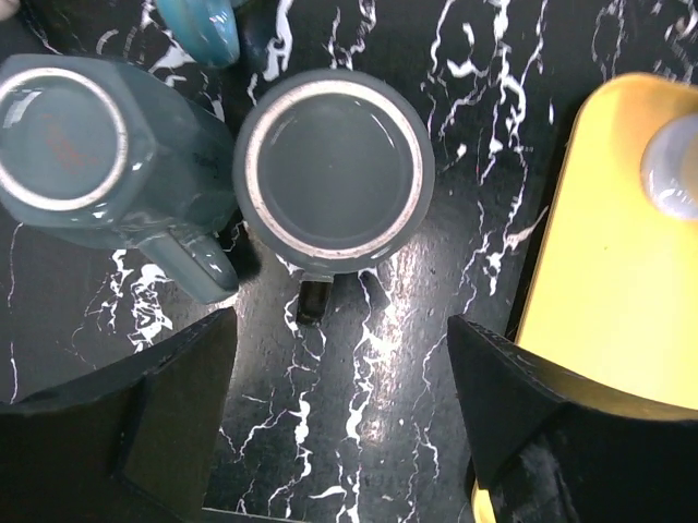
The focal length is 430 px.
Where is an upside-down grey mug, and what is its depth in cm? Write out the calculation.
Location: (333, 168)
Endpoints: (285, 79), (380, 262)
Apparent size = sqrt((380 - 285)^2 + (262 - 79)^2) = 206 px
Actual size: about 8.2 cm
Distance = focal length * actual size / apparent size = 430 * 8.2 / 206 = 17.1 cm
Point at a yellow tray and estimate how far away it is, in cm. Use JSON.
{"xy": [611, 272], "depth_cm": 26.7}
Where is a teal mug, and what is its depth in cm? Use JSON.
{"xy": [109, 142], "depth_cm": 14.0}
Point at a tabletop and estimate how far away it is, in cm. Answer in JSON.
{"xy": [360, 436], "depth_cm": 27.4}
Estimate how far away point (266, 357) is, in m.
0.265
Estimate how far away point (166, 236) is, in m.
0.176
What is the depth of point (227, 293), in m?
0.213
